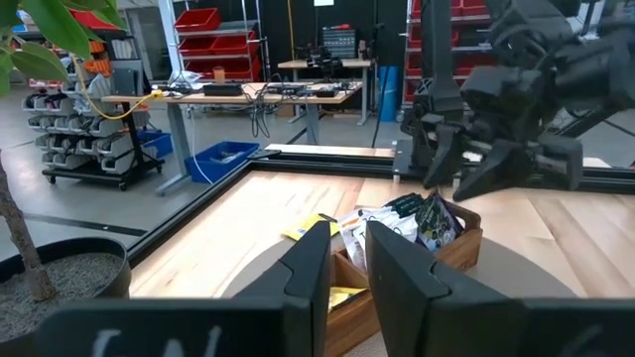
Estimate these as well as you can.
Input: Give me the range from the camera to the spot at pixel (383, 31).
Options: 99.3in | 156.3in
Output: 156.3in
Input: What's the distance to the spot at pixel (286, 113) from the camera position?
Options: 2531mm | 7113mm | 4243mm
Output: 4243mm
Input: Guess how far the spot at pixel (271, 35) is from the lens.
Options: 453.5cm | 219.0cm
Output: 453.5cm
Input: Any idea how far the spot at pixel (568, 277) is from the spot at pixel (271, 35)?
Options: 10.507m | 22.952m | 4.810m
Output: 4.810m
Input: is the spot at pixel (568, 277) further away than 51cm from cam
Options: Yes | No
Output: No
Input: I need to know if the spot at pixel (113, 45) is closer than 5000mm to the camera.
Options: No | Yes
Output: Yes
